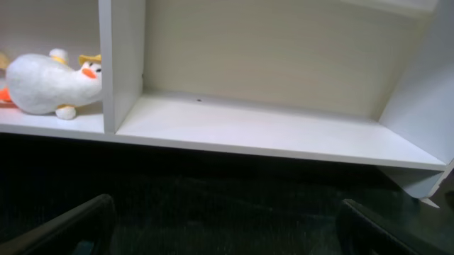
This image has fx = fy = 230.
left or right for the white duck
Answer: Left.
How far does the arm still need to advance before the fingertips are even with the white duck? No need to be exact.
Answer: About 21 cm.
